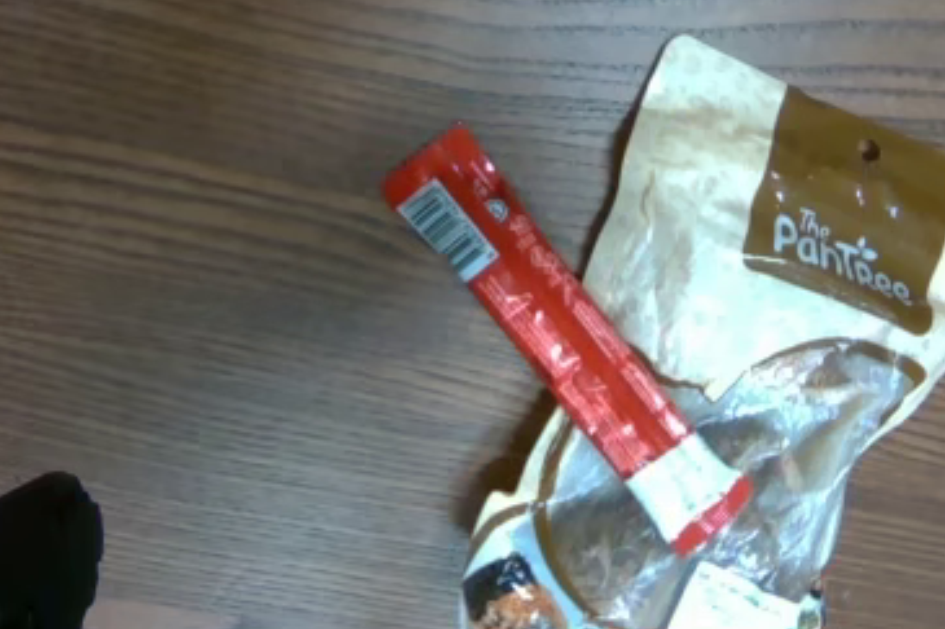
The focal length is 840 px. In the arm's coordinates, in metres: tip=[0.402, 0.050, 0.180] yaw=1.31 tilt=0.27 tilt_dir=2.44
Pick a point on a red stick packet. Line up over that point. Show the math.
Red stick packet: at (446, 192)
Spot straight below the gripper: (467, 213)
Error right in the image ≈ -0.006 m
Error up in the image ≈ 0.006 m
Image right, in the arm's axes = (cos(yaw), sin(yaw)) = (cos(1.31), sin(1.31)) = (0.258, 0.966)
Image up, in the arm's axes = (-sin(yaw), cos(yaw)) = (-0.966, 0.258)
Move = error right * image right + error up * image up = -0.006 * (0.258, 0.966) + 0.006 * (-0.966, 0.258) = (-0.007, -0.004) m
New position = tip + move = (0.402, 0.050) + (-0.007, -0.004) = (0.395, 0.046) m
Distance to move = sqrt((-0.007)^2 + (-0.004)^2) = 0.008 m
Already lined up (within 0.02 m)? 0.008 < 0.02, so yes
